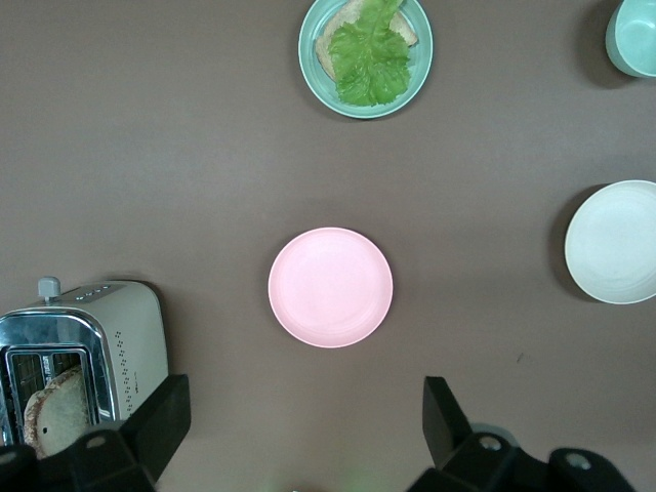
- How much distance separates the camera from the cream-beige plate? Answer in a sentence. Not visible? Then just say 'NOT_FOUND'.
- In camera coordinates, the cream-beige plate has a depth of 0.620 meters.
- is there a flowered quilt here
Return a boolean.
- False
